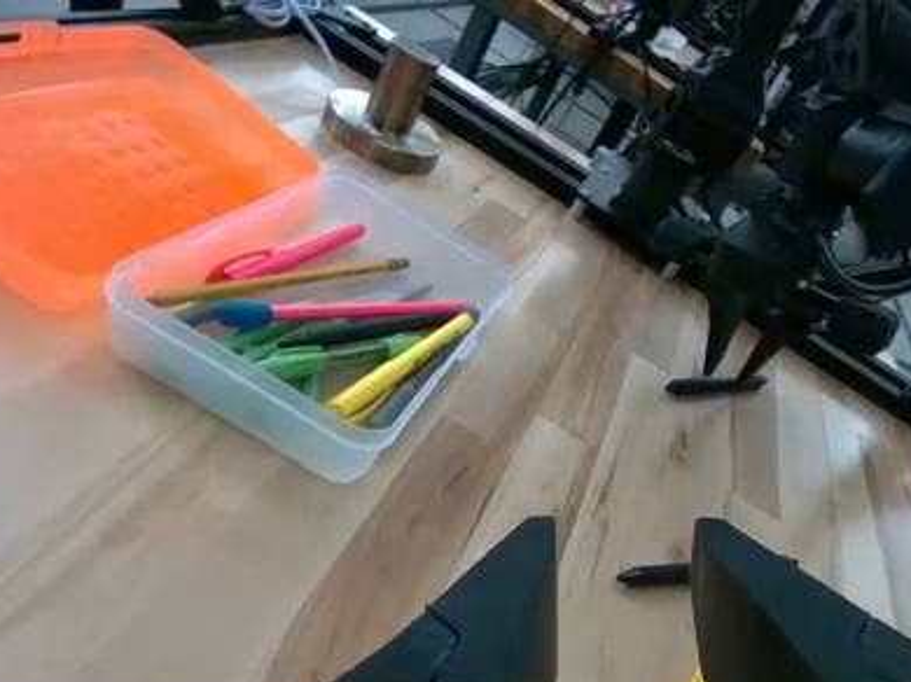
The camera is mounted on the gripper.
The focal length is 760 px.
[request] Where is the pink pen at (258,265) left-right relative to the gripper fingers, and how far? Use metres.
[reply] The horizontal offset in the image from the tool tip to the pink pen at (258,265) is 0.170 m left.
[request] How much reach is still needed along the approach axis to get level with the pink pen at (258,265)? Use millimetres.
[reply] The remaining forward travel before the fingers are even with the pink pen at (258,265) is 298 mm.
